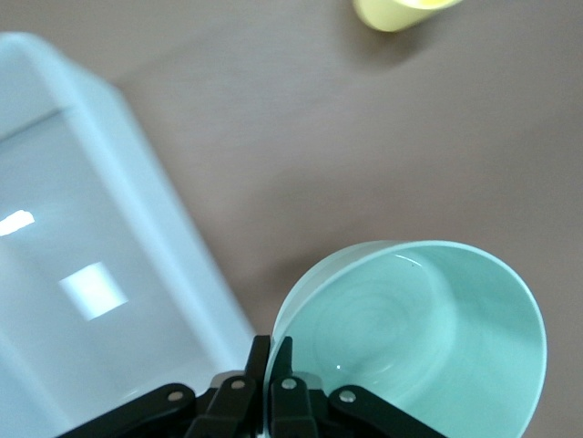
1. Is the camera closer to the spot at 543,65 than to the bowl seen at 427,338? (yes/no)
No
2. Find out if the spot at 477,45 is farther than 40 cm from the camera
(yes/no)
No
3. what's the real distance the spot at 79,273 to the bowl seen at 427,338
29.7 cm
4. What's the 3D distance the spot at 40,170 to the spot at 477,45?
38.4 cm
5. The spot at 79,273 — depth?
31.8 cm
6. Does the gap between the lens and the spot at 264,274 exceed 70 cm? (yes/no)
No
7. I want to know how far the spot at 40,170 is from the camera.
29.8 cm
